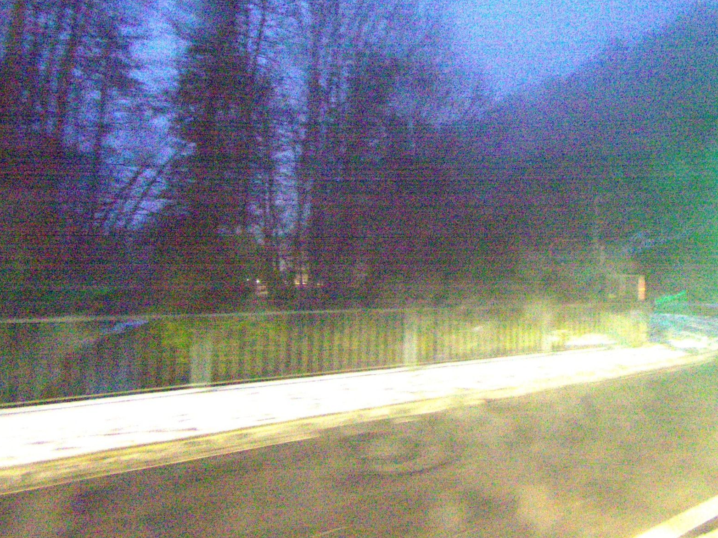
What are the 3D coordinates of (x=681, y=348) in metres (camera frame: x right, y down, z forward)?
(6.55, 1.56, 8.70)

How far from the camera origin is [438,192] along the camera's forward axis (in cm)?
1674

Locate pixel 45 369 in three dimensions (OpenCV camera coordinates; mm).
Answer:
(-18331, 5678, 28064)

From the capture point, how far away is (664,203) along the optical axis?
170 ft

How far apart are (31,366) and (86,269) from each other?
1714cm

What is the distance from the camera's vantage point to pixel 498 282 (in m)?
18.0

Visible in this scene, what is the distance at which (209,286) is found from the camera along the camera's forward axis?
11.9m

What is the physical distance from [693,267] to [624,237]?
7.49 metres

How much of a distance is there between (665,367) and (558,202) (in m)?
12.2

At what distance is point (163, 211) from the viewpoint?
16.5 meters

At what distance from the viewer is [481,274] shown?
782 inches

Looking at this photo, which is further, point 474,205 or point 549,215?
point 549,215

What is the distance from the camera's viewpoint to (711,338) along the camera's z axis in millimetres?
10061

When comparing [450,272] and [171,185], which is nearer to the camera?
[171,185]

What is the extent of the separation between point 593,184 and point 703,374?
23.5 meters

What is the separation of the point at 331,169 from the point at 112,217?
21430mm

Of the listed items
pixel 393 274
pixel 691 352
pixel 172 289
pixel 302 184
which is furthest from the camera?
pixel 302 184

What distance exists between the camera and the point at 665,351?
27.2ft

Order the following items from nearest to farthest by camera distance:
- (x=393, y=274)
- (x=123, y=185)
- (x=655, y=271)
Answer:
(x=393, y=274) → (x=123, y=185) → (x=655, y=271)

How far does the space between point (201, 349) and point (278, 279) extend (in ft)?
8.70

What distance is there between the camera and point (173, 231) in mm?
16715

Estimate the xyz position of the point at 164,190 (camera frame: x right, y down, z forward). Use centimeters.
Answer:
(-675, -263, 1642)

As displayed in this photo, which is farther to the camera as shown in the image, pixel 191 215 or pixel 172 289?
pixel 191 215
